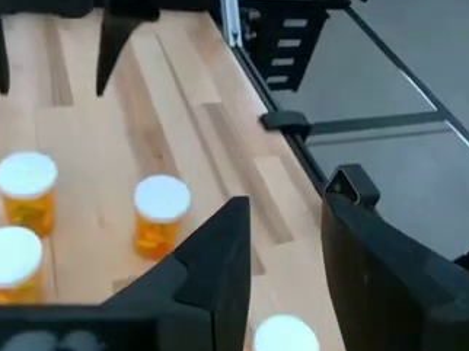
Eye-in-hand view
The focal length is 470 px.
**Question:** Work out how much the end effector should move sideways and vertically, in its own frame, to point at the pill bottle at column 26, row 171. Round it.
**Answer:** 7 in to the left / 4 in down

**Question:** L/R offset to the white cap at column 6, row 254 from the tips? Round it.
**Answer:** 7 in to the left

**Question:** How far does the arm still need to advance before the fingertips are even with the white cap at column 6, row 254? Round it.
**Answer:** roughly 7 in

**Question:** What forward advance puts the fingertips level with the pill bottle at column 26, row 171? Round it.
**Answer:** roughly 10 in

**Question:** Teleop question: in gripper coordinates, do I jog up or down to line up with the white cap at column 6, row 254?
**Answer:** down

